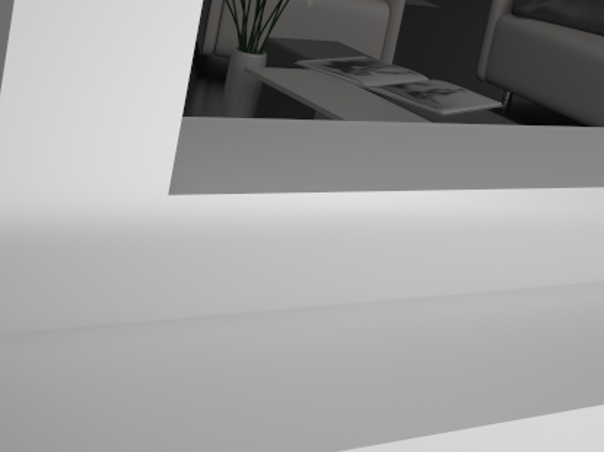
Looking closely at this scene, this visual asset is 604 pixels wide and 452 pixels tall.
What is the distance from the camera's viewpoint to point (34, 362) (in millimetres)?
540

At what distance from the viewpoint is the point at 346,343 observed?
0.61m

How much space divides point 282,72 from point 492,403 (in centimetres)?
323

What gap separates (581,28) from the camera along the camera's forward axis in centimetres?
536

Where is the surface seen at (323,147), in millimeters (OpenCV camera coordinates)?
(11, -42, 696)

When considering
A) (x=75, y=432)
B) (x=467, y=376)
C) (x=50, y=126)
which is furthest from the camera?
(x=467, y=376)

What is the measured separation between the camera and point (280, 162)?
2.15 feet

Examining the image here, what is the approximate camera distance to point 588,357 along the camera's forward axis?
64cm

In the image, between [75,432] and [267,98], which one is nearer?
[75,432]

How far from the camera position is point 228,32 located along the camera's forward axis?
16.3 ft

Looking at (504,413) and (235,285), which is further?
(235,285)

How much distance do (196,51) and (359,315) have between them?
474 centimetres

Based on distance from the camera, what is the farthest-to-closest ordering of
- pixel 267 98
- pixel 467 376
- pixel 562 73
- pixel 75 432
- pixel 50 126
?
1. pixel 562 73
2. pixel 267 98
3. pixel 467 376
4. pixel 50 126
5. pixel 75 432

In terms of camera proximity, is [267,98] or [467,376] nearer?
[467,376]

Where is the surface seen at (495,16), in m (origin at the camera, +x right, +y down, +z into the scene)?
(0.83, -0.90, 5.47)

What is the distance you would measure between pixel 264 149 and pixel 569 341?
186mm

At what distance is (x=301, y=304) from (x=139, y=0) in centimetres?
18

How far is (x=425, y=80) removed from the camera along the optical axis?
13.0ft

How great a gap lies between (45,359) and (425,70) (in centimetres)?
540

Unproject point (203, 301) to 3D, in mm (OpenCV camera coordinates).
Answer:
(-44, 34, 607)

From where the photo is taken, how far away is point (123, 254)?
0.58 meters

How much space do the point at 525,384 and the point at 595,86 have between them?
15.0 ft

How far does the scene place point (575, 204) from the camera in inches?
28.3
